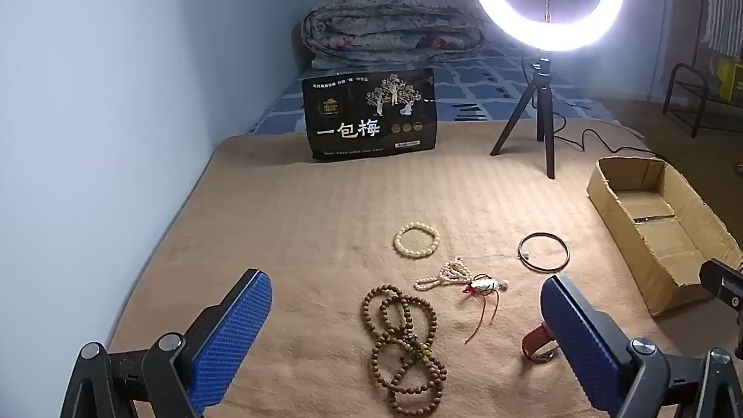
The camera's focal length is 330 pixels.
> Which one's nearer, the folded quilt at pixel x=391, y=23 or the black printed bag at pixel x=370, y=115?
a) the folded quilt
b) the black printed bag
b)
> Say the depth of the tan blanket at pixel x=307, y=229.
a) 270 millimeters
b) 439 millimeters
b)
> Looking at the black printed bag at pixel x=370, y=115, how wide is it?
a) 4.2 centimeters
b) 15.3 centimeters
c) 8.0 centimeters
b)
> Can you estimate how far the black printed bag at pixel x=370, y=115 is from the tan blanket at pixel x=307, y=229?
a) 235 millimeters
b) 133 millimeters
a)
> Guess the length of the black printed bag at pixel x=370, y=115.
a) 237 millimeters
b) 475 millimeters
a)
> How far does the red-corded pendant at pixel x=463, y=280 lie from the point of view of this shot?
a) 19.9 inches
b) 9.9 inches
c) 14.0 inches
c)
